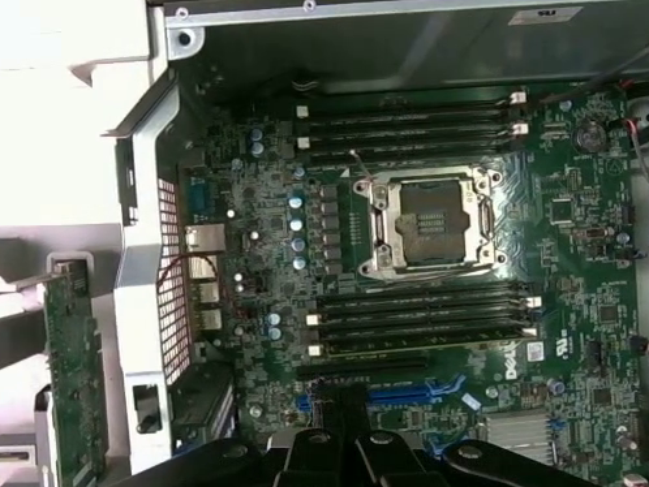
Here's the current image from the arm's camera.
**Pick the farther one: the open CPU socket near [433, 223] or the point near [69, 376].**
The open CPU socket is the more distant one.

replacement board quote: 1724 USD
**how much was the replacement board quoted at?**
1724 USD

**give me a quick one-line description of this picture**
Top-down view into an open computer chassis with a green motherboard, and black gripper fingers at the bottom edge.

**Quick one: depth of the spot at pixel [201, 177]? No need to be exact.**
Maybe 34 cm.

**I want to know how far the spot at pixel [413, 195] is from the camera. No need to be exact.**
The camera is 35 cm from the spot at pixel [413, 195].

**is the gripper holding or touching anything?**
I can't make out anything clearly held, and the view doesn't show for sure whether the fingers touch the board.

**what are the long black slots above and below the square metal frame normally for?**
They hold the computer's memory (RAM) modules.

